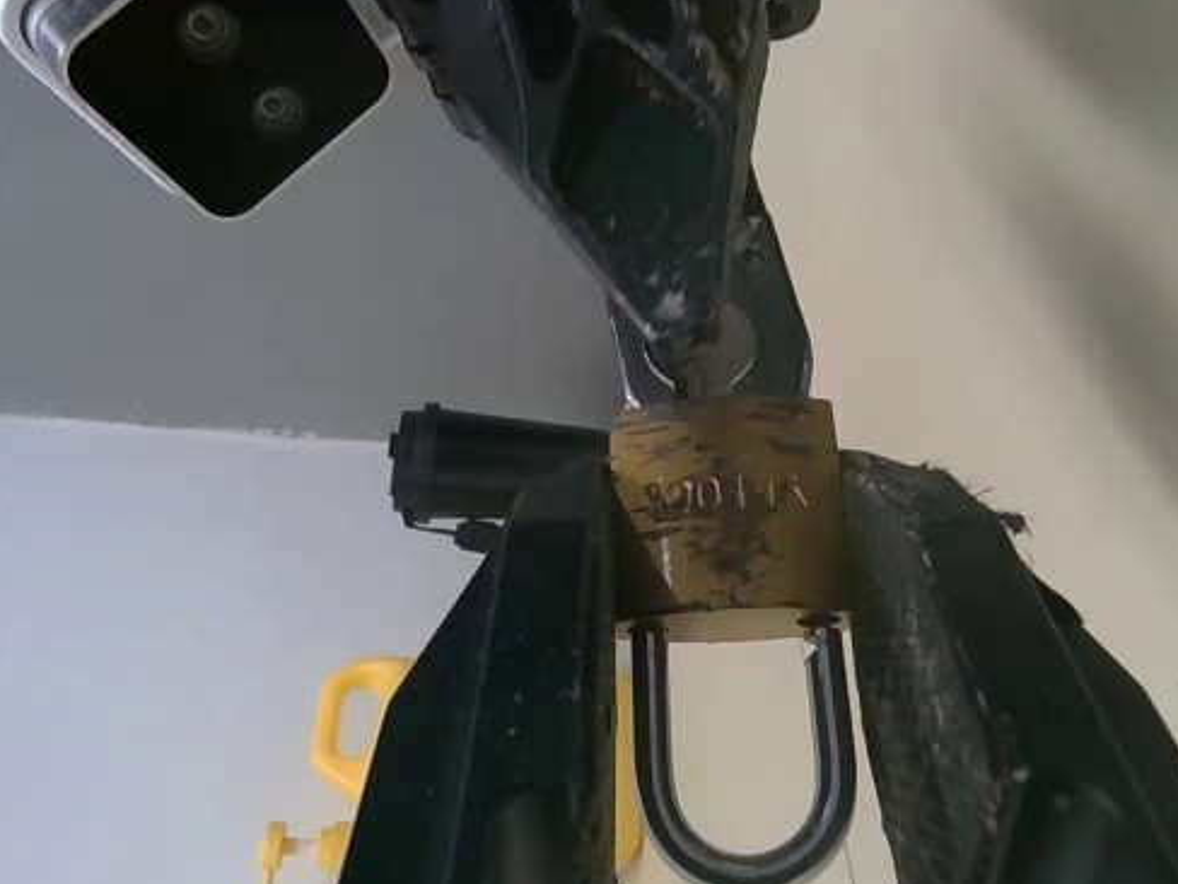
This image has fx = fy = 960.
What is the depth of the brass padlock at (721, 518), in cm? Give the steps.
Physical size: about 2.0 cm
Endpoints: (633, 523), (843, 513)
Size in pixels = sqrt((843 - 633)^2 + (523 - 513)^2) = 210 px
Distance = focal length * physical size / size in pixels = 960 * 2.0 / 210 = 9.1 cm
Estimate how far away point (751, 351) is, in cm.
10.4
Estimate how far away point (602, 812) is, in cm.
6.2
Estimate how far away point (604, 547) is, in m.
0.082
